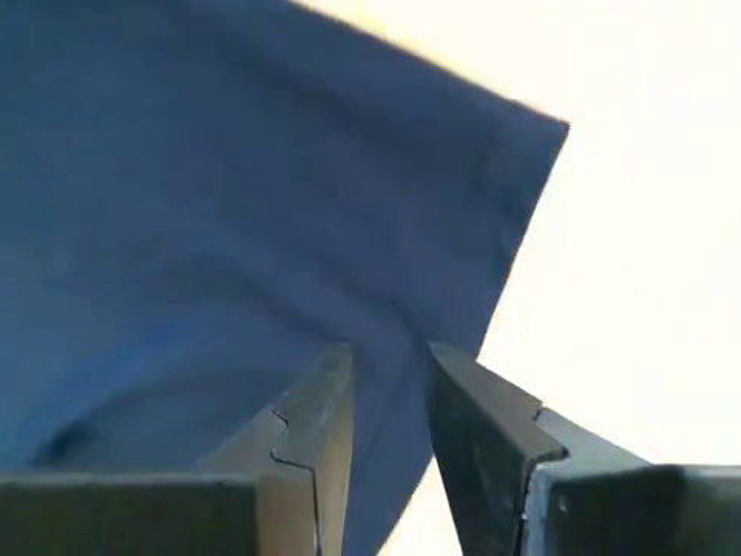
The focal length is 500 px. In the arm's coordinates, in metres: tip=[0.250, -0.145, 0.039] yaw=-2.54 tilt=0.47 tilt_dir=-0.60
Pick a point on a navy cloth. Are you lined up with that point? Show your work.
Navy cloth: at (181, 190)
Where the gripper would land: (406, 351)
Offset right in the picture ~ -0.076 m
Offset up in the picture ~ 0.053 m
Picture right, in the arm's axes = (cos(yaw), sin(yaw)) = (cos(-2.54), sin(-2.54)) = (-0.824, -0.566)
Picture up, in the arm's axes = (-sin(yaw), cos(yaw)) = (0.566, -0.824)
Move = offset right * picture right + offset up * picture up = -0.076 * (-0.824, -0.566) + 0.053 * (0.566, -0.824) = (0.093, -0.001) m
Goal = tip + move = (0.250, -0.145) + (0.093, -0.001) = (0.343, -0.146) m
Length of the move = sqrt(0.093**2 + (-0.001)**2) = 0.093 m
Lined up (within 0.02 m)? 0.093 >= 0.02, so no
